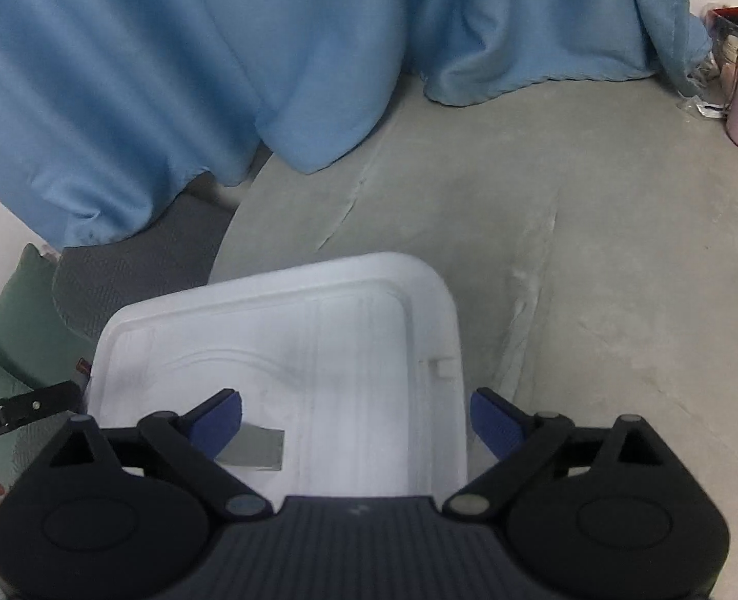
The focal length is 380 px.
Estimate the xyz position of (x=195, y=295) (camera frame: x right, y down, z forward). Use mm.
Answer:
(-137, -4, 279)

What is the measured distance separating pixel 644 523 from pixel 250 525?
64mm

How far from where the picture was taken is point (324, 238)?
51.1cm

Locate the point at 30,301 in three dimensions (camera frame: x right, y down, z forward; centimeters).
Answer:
(-122.5, -0.1, 97.5)

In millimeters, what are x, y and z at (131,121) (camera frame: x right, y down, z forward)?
(-481, -368, 606)

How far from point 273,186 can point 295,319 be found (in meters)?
0.439

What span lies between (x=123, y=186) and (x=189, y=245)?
21.3 centimetres

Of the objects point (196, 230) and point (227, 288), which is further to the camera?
point (196, 230)

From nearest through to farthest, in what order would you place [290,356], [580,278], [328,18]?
1. [290,356]
2. [580,278]
3. [328,18]

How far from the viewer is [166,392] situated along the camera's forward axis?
9.86 inches

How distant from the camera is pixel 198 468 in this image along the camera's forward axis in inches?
2.56

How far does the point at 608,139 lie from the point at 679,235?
0.177 m

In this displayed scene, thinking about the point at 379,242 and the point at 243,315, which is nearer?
the point at 243,315

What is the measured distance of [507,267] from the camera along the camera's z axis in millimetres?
397

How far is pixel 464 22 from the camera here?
0.436m

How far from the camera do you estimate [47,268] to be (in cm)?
106.4

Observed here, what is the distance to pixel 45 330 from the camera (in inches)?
39.34

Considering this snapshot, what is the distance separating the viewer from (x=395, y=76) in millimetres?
492

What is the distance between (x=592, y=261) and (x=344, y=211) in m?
0.329

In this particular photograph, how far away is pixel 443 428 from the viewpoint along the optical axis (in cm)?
17.9

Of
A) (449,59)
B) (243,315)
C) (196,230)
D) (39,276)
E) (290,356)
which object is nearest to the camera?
(290,356)

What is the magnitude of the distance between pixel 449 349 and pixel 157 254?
752mm
